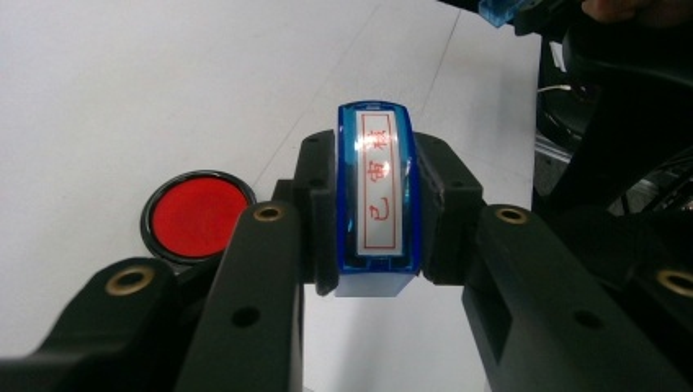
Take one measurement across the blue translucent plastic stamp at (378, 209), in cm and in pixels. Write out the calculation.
Actual span ~ 5.8 cm
Edges: (378, 102), (378, 294)
Span in the image = 294 - 102 = 192 px
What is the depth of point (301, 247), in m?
0.069
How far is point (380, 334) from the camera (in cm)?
20.5
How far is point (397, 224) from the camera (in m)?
0.093
